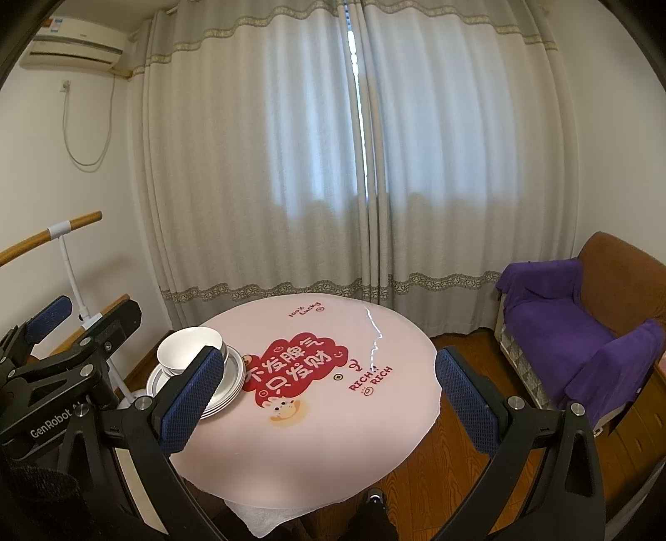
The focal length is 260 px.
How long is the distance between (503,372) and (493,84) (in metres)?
1.528

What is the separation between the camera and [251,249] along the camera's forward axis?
1.340m

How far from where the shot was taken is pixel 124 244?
1.300 metres

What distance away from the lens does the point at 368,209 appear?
45.43 inches

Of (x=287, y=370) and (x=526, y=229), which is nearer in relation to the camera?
(x=287, y=370)

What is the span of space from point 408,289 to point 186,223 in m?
1.305

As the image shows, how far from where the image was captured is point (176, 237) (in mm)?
1345

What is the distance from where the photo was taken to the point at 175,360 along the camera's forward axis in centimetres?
37.7

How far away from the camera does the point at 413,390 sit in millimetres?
385

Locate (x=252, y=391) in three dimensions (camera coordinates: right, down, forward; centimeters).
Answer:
(-13.4, 20.9, 41.6)

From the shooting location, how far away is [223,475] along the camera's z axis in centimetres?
25.4

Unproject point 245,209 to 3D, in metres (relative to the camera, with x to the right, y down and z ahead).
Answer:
(-0.421, -0.336, 1.253)

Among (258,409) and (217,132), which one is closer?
(258,409)

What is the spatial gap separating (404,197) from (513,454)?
1.205 metres

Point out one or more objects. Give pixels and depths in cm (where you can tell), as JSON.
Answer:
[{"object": "table", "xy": [316, 449], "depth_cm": 30.2}, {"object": "purple blanket", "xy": [582, 324]}]

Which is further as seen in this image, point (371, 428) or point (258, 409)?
point (258, 409)

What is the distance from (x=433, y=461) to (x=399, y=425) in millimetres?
741

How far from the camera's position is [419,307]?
1372mm
